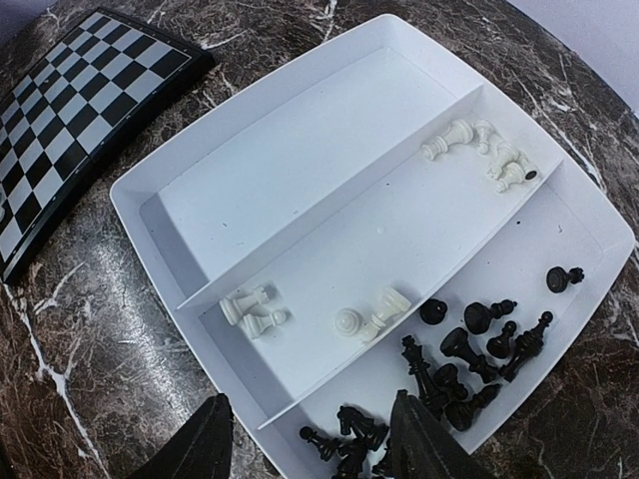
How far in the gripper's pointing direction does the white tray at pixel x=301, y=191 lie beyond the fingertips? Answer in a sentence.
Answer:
Moving straight along its axis, the tool tip reaches the level of the white tray at pixel x=301, y=191 after 6.3 in.
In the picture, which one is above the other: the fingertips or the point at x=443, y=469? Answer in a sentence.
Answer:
The fingertips appear above the point at x=443, y=469 in the picture.
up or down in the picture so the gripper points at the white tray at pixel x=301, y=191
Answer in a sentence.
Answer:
Going by the hand-eye camera, the hand must shift toward the white tray at pixel x=301, y=191 up.
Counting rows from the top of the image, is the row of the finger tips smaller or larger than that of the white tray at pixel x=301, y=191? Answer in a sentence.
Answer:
The row number is larger for the finger tips.
